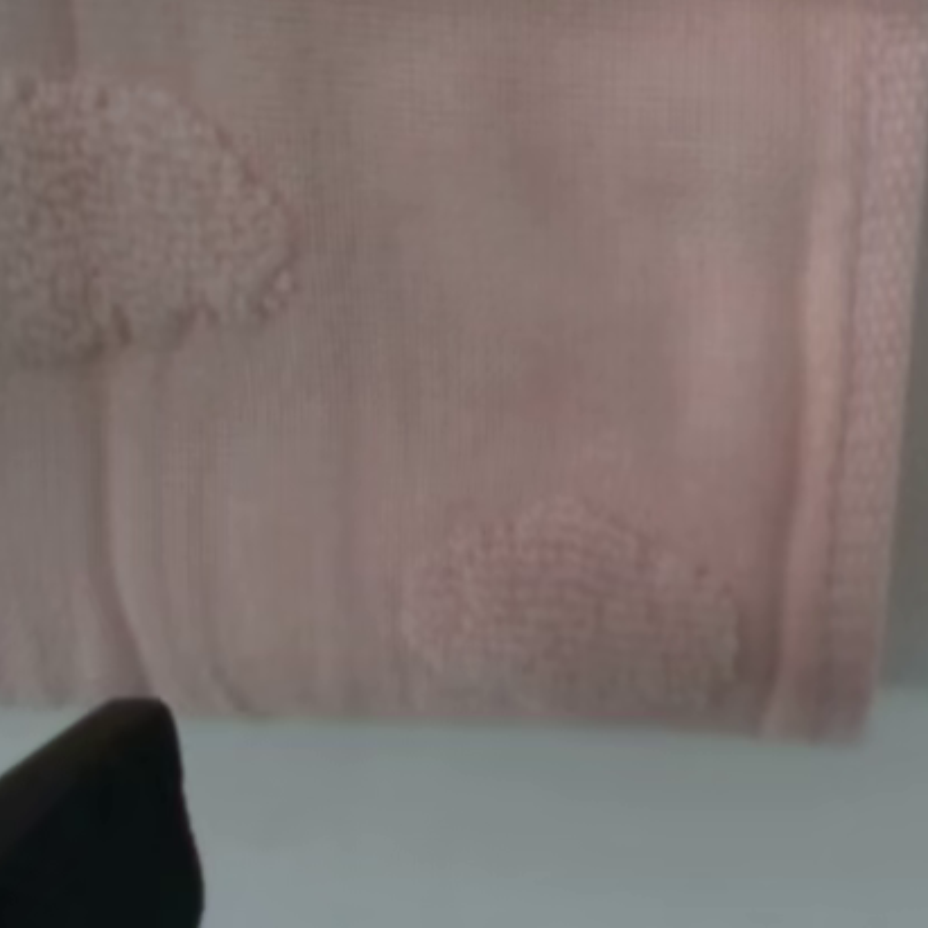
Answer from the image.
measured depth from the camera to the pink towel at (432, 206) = 14.4 centimeters
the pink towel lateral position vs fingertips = 2.9 centimeters left
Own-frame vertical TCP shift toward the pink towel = up
